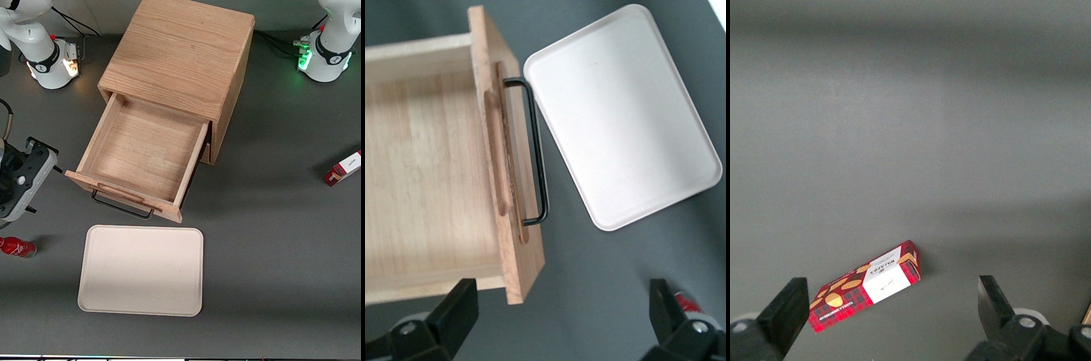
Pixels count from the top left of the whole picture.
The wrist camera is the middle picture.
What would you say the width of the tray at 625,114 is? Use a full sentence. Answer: For the tray at 625,114, the width is 10.9 inches.
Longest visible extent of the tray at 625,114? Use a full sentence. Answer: The maximum extent of the tray at 625,114 is roughly 15.6 inches.
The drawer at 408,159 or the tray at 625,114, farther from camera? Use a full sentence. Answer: Checking the drawer at 408,159 against the tray at 625,114, the farther from the camera turns out to be the tray.
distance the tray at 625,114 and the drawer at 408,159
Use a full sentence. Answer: The Euclidean distance from the tray at 625,114 to the drawer at 408,159 measures 15.3 inches.
